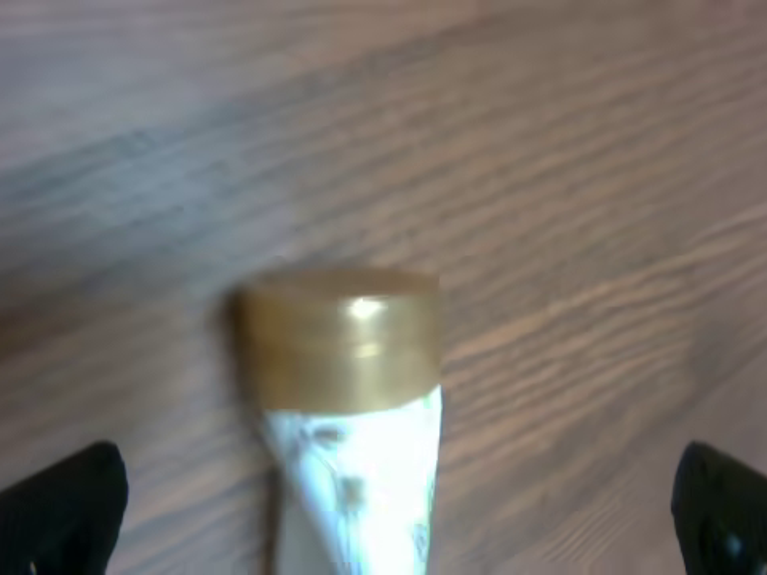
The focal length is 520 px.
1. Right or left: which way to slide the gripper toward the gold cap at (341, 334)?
left
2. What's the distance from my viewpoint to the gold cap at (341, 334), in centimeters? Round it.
12
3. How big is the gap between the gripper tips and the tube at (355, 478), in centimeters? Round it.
3
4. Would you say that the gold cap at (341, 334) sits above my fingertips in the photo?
yes
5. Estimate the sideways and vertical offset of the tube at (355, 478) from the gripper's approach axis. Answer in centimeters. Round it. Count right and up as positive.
-1, -2
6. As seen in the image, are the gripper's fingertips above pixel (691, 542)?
yes
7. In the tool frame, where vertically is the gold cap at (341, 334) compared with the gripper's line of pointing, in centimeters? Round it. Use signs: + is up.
1
